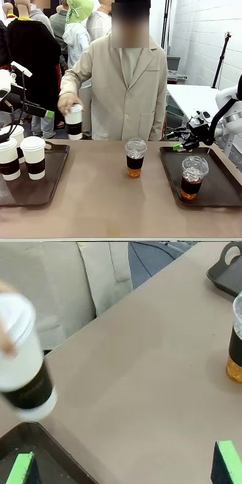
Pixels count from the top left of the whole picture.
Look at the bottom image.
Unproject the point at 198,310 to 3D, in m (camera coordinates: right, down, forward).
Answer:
(0.163, -0.107, 0.660)

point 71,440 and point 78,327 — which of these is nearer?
point 71,440

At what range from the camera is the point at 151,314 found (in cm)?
65.4

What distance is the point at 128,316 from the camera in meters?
0.655

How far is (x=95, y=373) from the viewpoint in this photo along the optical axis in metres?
0.573

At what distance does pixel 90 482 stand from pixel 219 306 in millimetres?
444

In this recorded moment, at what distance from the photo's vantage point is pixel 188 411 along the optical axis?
521mm

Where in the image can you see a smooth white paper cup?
[18, 369]

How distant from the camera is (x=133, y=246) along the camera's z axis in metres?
2.420

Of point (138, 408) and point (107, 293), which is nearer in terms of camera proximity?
point (138, 408)

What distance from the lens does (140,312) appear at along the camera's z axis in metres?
0.661

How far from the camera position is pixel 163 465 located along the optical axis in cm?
46.8

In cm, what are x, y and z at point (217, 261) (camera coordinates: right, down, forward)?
(24.6, -25.0, 76.4)

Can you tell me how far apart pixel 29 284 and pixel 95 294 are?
14.9 centimetres

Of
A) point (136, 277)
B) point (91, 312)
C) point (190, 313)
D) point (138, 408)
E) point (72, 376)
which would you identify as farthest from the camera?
point (136, 277)

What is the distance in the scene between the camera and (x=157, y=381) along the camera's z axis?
559mm

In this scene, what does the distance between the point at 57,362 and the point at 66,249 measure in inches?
8.18

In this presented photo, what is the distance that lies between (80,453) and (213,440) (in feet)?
0.684
